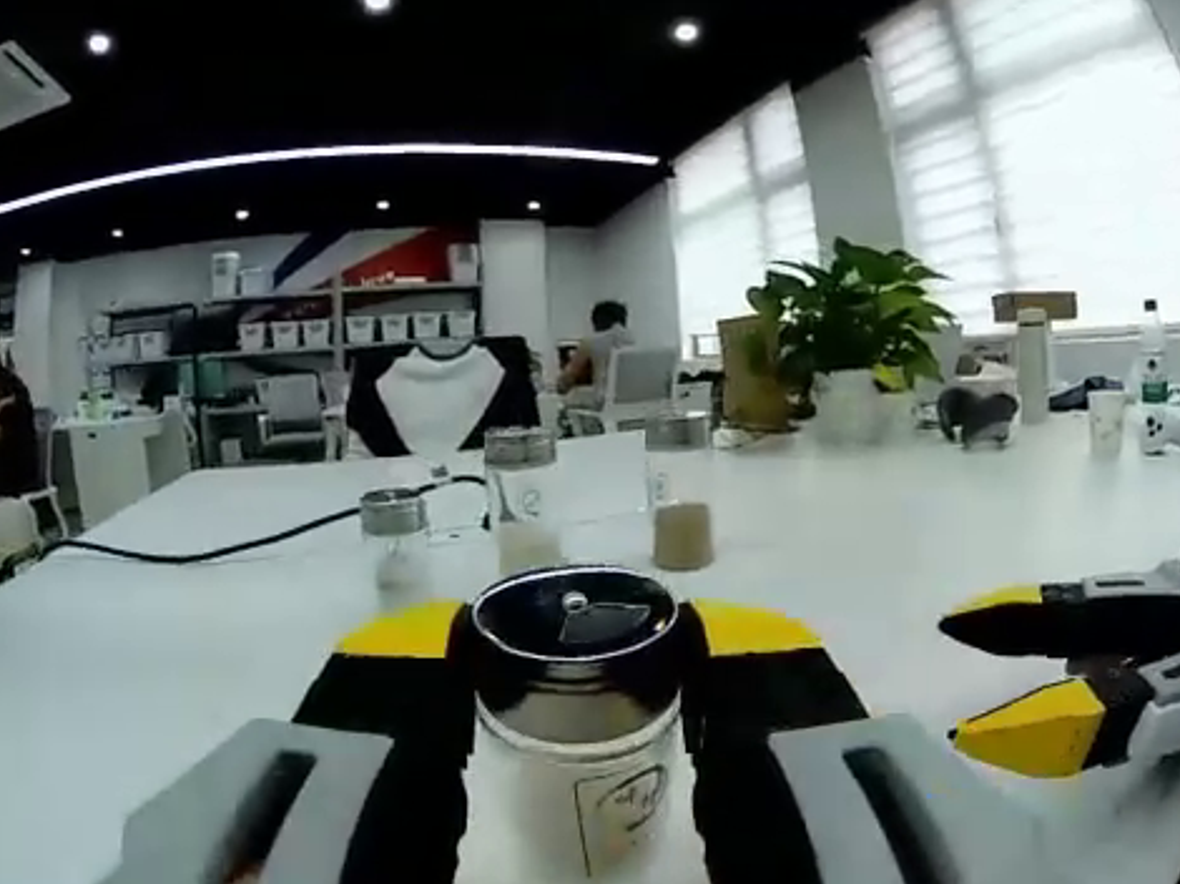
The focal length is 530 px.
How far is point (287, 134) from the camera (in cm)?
336.1
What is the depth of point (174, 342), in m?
2.924
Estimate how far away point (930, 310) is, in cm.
76.8
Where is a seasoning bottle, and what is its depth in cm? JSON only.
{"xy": [674, 438], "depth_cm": 39.2}
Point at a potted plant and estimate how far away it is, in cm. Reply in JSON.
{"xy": [852, 325], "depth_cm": 80.7}
